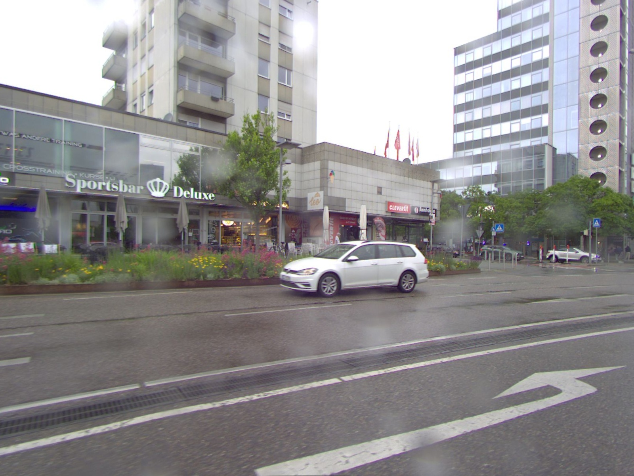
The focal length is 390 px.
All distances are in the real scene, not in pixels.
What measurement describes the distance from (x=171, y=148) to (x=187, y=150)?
1.04 meters

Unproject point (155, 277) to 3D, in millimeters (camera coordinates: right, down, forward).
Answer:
(-4419, 1035, 10619)

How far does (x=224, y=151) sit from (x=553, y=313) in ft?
62.9

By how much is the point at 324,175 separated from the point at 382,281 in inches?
680

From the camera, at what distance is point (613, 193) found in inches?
1904

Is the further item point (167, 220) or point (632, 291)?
point (167, 220)

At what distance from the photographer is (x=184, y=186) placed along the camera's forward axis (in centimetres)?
2282

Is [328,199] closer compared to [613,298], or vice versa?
[613,298]

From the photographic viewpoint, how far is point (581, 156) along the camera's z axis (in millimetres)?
56421

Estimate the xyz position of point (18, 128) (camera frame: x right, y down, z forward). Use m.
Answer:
(-14.11, -4.97, 18.26)

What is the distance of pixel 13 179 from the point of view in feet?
57.3

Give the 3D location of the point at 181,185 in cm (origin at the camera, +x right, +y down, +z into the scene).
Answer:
(-925, -343, 2641)

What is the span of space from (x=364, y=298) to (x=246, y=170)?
13.4 m

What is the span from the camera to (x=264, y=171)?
72.7ft

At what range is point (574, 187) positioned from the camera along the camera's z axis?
5059 centimetres

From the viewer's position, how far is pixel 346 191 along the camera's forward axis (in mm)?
28794

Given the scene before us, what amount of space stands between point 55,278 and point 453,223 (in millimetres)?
61113

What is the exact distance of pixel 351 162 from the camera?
95.7 ft

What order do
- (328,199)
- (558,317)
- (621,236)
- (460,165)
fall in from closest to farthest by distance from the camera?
(558,317)
(328,199)
(621,236)
(460,165)

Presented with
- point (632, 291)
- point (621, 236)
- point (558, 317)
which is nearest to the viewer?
point (558, 317)

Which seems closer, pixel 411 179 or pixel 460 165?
pixel 411 179

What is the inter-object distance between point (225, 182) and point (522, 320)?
18.2 metres

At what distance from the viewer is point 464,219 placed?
6033 centimetres
